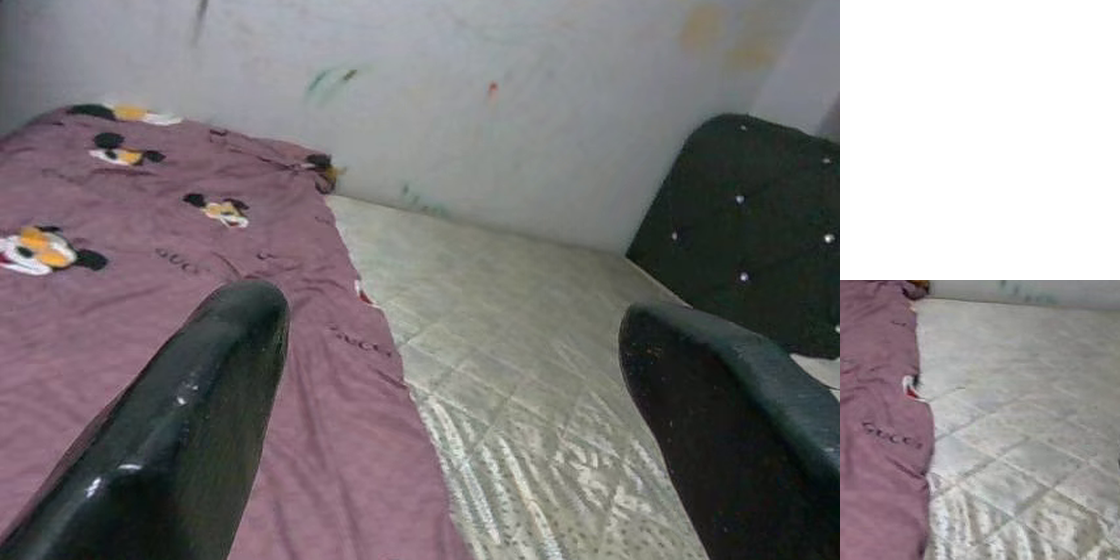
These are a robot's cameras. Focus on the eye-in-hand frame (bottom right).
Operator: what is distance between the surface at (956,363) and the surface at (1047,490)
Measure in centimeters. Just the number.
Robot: 41.1
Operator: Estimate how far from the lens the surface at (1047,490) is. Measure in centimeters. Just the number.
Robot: 76.1
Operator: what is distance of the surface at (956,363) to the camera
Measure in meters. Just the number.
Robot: 1.078
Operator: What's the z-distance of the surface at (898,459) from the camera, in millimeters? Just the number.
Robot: 742
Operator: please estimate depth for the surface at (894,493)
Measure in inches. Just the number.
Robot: 26.7
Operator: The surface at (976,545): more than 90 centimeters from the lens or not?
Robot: No
